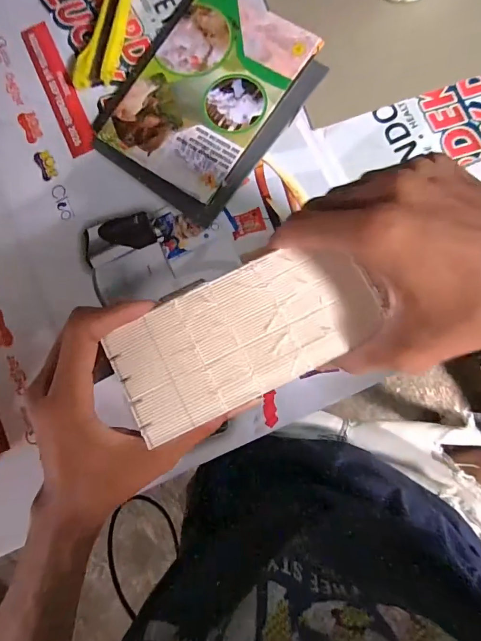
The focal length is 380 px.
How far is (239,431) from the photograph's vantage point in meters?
0.37

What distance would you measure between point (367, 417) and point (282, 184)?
0.90 meters

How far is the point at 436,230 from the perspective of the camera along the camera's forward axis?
16.5 centimetres

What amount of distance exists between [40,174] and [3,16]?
19.7 cm

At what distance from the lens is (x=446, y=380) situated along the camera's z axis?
1139 millimetres

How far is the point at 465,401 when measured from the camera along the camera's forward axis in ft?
3.67

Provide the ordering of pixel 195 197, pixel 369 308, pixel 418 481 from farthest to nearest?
pixel 418 481 → pixel 195 197 → pixel 369 308

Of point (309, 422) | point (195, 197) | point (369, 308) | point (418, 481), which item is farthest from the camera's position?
point (309, 422)

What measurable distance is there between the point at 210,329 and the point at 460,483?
1.478 feet

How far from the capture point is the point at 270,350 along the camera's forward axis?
0.22 metres

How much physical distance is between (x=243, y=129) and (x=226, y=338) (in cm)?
26.7

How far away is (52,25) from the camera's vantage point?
41.4 cm

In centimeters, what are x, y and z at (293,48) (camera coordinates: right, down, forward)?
(5.5, -28.4, 38.9)

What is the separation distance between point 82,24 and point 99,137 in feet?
0.49

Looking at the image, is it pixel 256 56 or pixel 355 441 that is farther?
pixel 355 441

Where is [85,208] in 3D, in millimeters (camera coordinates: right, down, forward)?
(-163, -118, 391)

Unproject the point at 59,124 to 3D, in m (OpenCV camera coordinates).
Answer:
(-0.200, -0.216, 0.403)

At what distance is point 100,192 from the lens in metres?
0.39

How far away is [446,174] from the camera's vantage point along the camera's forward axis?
0.595 ft

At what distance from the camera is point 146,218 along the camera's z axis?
38.7 cm

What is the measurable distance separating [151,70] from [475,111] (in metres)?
0.34

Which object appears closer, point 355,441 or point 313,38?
point 313,38

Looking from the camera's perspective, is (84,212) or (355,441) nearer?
(84,212)
